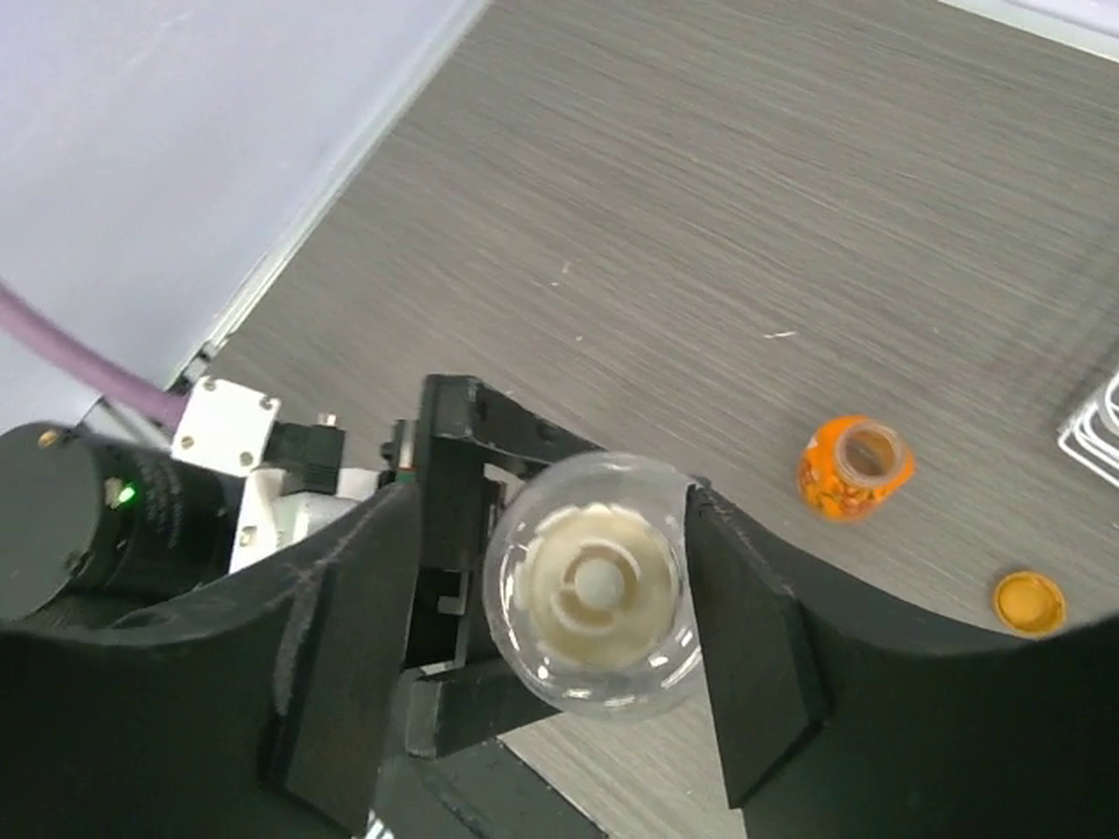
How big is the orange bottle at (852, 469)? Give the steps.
Real size ≈ 5.8 cm
Endpoints: (819, 431), (882, 503)
Size in the image = √((882 − 819)² + (503 − 431)²) = 96 px
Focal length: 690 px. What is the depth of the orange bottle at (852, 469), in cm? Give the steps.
Distance from the camera = focal length × real size ÷ size in the image = 690 × 5.8 ÷ 96 = 41.7 cm
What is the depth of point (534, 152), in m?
0.628
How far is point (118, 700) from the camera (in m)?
0.050
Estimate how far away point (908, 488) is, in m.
0.487
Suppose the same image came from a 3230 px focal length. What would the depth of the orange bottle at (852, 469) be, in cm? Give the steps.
Distance from the camera = focal length × real size ÷ size in the image = 3230 × 5.8 ÷ 96 = 195.1 cm
